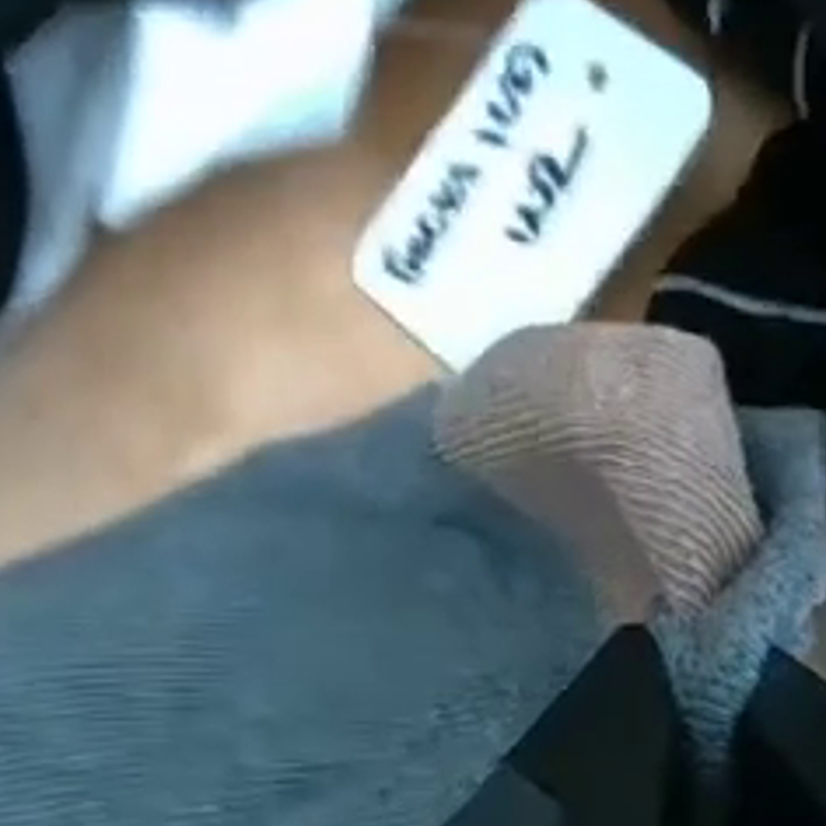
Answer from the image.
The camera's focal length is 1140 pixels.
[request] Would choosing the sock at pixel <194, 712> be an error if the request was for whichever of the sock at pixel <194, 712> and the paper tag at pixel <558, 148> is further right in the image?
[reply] yes
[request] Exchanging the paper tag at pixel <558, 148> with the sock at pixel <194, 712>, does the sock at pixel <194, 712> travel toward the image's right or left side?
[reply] right
